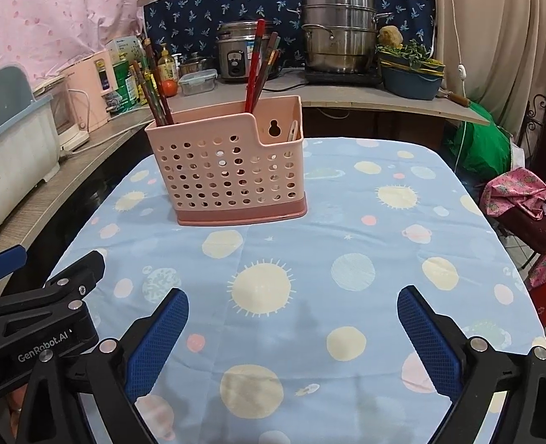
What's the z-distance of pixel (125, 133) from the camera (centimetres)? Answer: 54.2 centimetres.
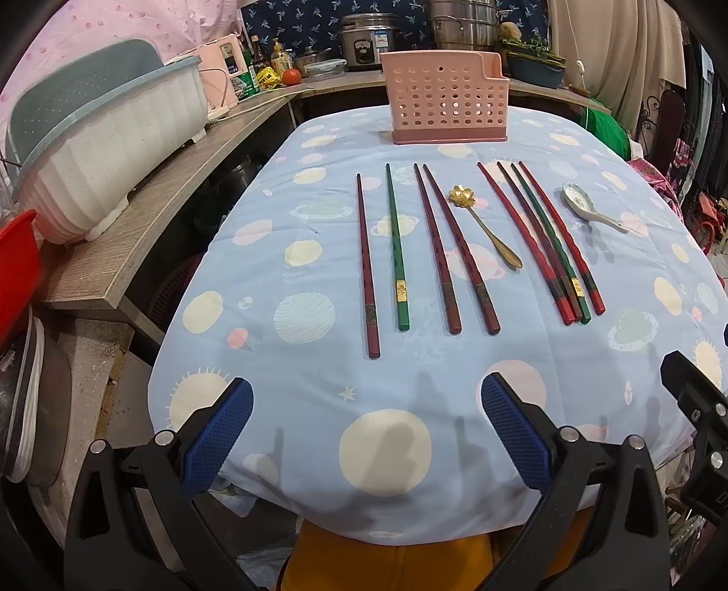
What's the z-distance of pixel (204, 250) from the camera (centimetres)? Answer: 61.0 centimetres.
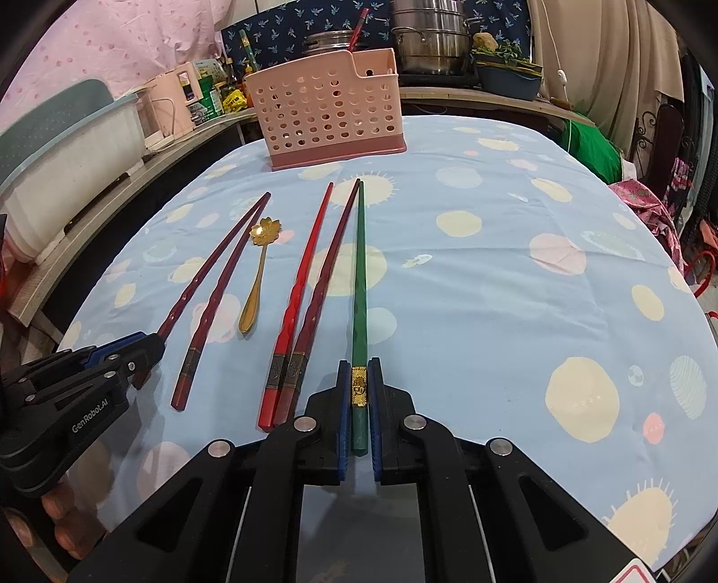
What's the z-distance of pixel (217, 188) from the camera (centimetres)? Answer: 34.0 centimetres.
